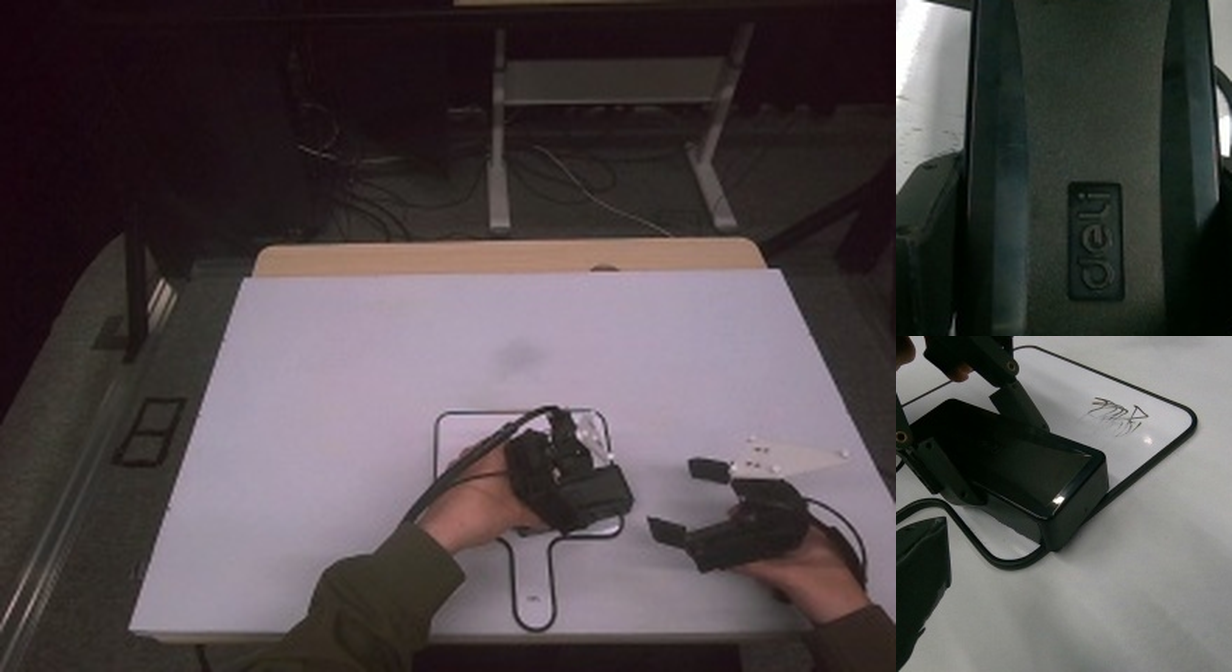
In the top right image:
Prompt: Is the black board eraser at (1093, 169) at less than 15 centimeters from the camera?
Options: Yes | No
Response: Yes

Prompt: please estimate depth for the surface at (1189, 212)
Options: 8.1 centimeters | 4.5 centimeters
Response: 8.1 centimeters

Prompt: how far the surface at (981, 285) from the black board eraser at (1093, 169)
Options: 1.3 centimeters | 2.6 centimeters
Response: 2.6 centimeters

Prompt: Depth to the surface at (981, 285), please.
Options: 7.5 centimeters | 4.0 centimeters
Response: 7.5 centimeters

